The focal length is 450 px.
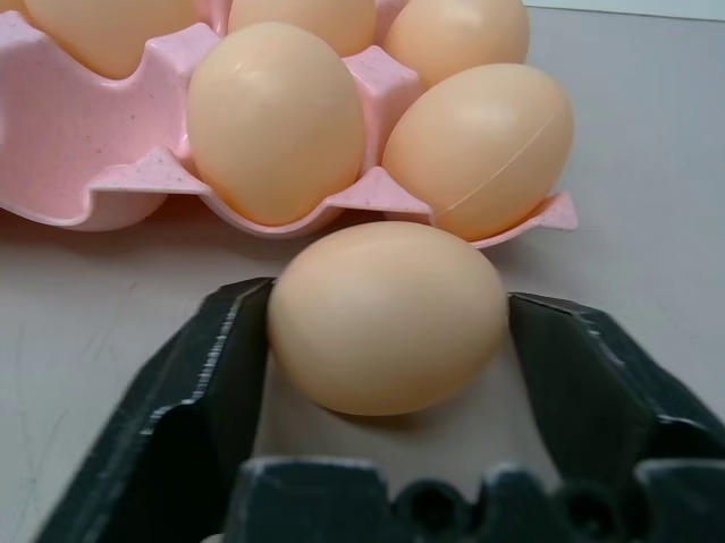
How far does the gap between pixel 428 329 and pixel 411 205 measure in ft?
0.128

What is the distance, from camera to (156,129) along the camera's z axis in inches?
4.61

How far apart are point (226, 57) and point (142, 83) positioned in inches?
1.41

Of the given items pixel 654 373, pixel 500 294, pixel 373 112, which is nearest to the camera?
pixel 654 373

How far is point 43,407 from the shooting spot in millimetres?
96

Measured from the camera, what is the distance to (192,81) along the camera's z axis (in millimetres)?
99

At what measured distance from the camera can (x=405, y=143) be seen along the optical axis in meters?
0.110

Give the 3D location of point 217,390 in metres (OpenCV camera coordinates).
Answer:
(-0.020, 0.016, 0.060)

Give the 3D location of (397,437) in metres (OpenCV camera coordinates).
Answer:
(0.008, 0.035, 0.096)

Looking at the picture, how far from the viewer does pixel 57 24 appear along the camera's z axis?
0.113m

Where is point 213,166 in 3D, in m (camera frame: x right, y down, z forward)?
(-0.033, -0.024, 0.099)

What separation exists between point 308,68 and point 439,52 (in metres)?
0.054

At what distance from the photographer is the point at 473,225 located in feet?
0.361

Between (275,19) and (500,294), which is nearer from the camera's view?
(500,294)

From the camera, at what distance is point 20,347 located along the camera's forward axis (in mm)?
104

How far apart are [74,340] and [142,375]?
0.060m

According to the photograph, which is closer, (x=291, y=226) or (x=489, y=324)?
(x=489, y=324)

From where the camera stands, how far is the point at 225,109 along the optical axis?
3.66 inches

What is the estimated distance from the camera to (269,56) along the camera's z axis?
93mm

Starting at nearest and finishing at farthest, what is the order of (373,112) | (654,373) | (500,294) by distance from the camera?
1. (654,373)
2. (500,294)
3. (373,112)

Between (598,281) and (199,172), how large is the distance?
0.113 metres

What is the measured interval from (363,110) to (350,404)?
0.070m
